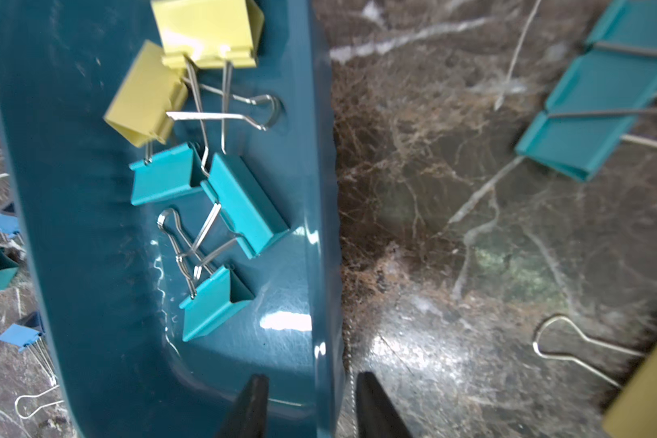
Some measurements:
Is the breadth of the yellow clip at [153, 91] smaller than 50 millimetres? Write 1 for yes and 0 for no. 1
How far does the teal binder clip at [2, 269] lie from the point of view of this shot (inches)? The teal binder clip at [2, 269] sits about 10.9 inches away.
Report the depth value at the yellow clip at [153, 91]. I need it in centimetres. Roughly 13.8 centimetres from the viewpoint.
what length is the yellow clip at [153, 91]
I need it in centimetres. Estimated 4.4 centimetres.
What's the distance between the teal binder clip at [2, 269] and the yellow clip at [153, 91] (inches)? 11.4 inches or so.
